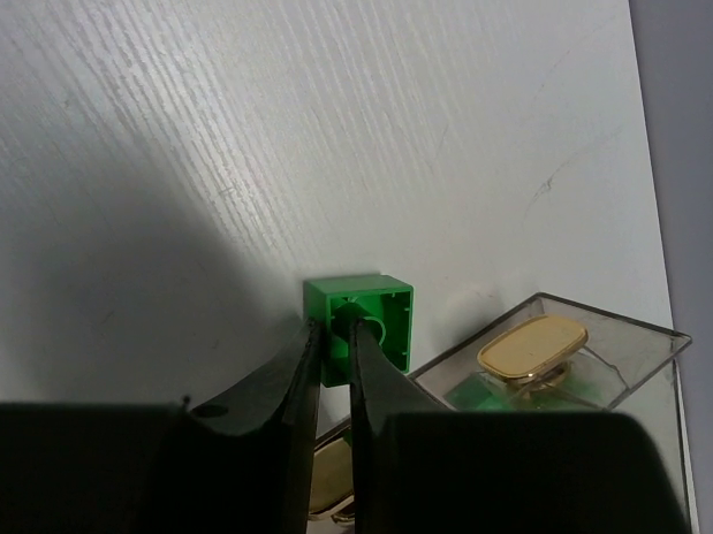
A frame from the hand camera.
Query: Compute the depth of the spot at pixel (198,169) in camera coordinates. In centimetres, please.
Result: Looks like 13.7 cm.
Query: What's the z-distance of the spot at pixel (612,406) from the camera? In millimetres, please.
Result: It's roughly 139 mm from the lens.
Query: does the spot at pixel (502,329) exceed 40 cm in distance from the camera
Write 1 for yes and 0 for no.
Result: 0
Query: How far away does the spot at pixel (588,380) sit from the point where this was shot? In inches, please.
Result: 5.9 in from the camera.
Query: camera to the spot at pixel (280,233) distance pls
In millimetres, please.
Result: Roughly 152 mm from the viewpoint.
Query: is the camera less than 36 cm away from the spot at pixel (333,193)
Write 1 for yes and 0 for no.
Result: 1
